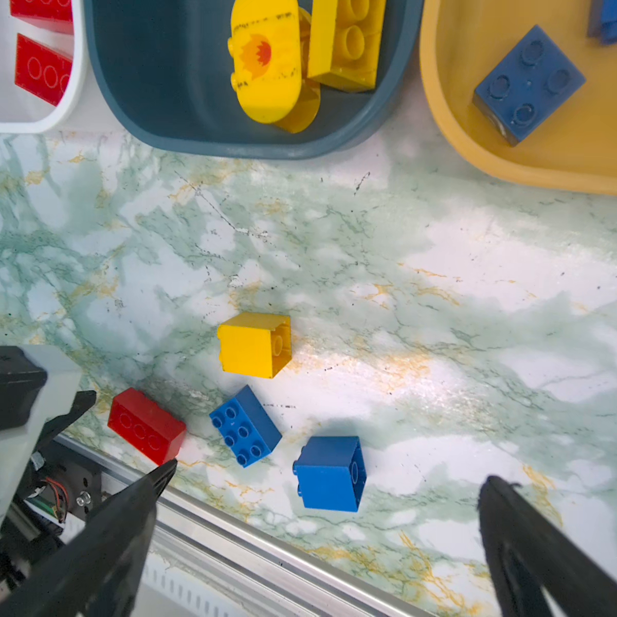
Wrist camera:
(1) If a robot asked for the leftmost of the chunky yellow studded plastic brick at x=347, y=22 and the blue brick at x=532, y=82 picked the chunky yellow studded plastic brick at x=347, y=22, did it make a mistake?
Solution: no
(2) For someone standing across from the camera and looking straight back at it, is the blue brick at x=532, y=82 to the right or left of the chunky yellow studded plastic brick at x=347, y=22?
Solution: left
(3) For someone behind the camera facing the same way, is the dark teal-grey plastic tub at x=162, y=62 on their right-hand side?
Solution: no
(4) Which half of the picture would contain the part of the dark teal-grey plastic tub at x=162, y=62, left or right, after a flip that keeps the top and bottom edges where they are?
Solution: right
